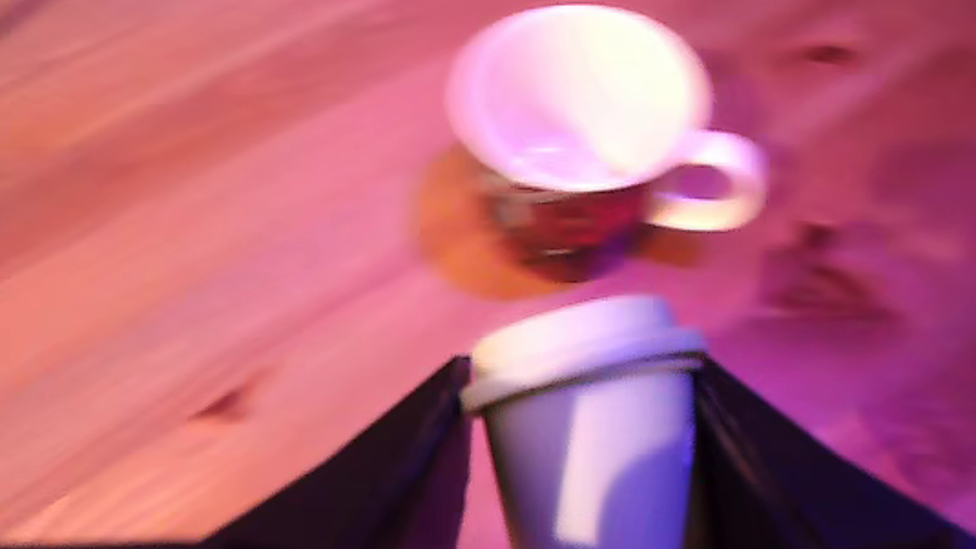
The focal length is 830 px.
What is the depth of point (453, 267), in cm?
33.2
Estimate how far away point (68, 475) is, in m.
0.282
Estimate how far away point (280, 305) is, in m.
0.320
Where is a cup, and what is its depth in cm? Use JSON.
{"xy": [582, 391], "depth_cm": 9.8}
